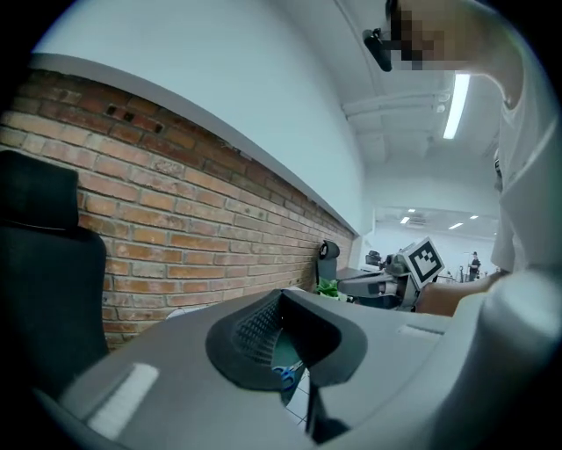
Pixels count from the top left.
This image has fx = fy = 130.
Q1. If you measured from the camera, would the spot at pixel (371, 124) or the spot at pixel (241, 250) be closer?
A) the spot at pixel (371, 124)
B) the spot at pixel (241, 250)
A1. B) the spot at pixel (241, 250)

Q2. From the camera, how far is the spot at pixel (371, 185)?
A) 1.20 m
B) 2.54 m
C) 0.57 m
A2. B) 2.54 m

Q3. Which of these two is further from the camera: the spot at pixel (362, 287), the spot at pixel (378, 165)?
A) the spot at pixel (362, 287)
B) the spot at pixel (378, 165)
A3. B) the spot at pixel (378, 165)

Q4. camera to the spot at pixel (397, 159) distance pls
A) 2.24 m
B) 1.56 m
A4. A) 2.24 m

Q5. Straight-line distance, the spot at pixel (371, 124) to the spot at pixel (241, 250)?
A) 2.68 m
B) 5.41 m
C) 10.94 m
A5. A) 2.68 m

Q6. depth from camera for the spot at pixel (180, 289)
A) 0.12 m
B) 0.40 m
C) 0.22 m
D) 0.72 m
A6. B) 0.40 m

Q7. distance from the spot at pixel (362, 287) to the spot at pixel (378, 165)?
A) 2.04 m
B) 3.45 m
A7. B) 3.45 m

